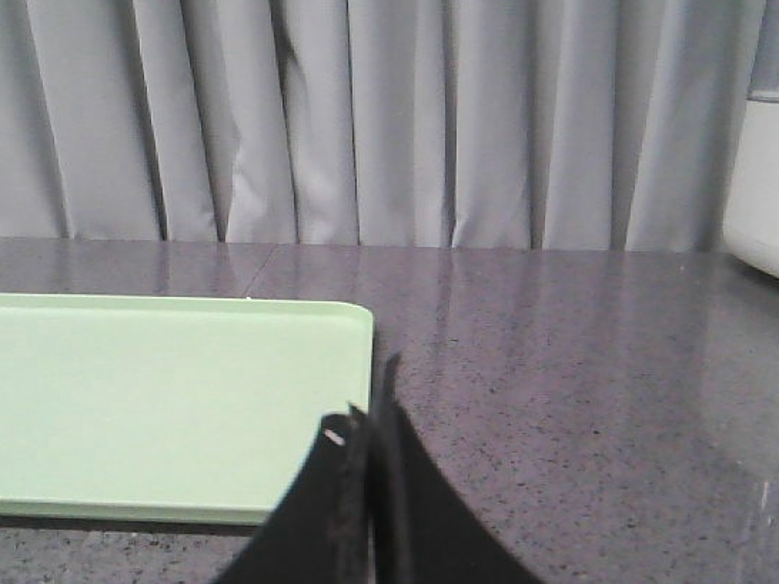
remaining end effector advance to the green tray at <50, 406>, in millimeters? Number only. 241
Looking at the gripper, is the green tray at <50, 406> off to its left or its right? left
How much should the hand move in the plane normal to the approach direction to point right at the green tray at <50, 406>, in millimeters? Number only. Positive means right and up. [-171, -136]
